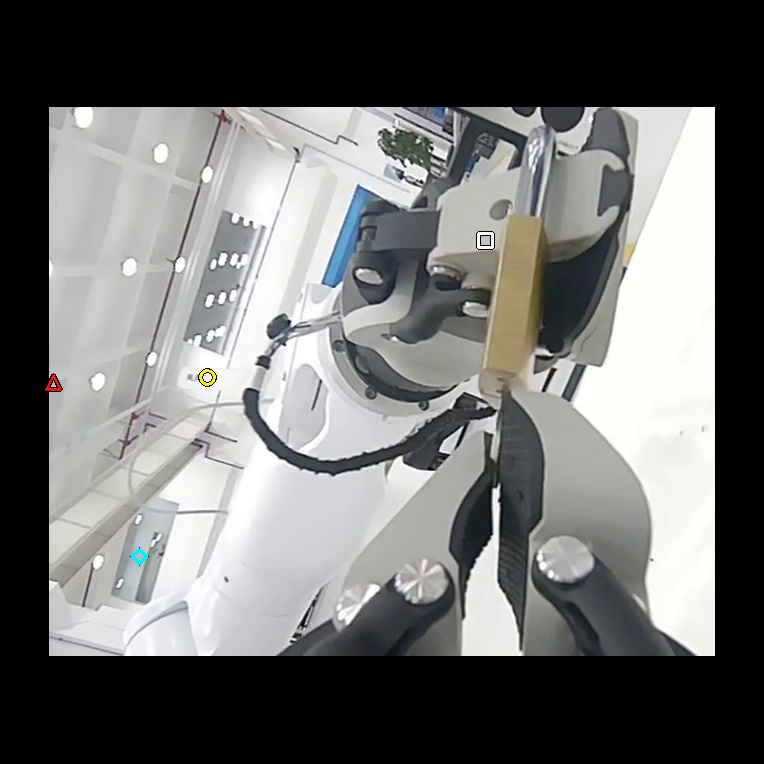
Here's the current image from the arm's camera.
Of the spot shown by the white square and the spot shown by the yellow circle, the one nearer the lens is the spot shown by the white square.
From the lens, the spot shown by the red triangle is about 525 centimetres away.
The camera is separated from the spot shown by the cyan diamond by 610 centimetres.
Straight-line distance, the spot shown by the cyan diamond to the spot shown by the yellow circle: 206 centimetres.
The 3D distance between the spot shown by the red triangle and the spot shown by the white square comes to 585 centimetres.
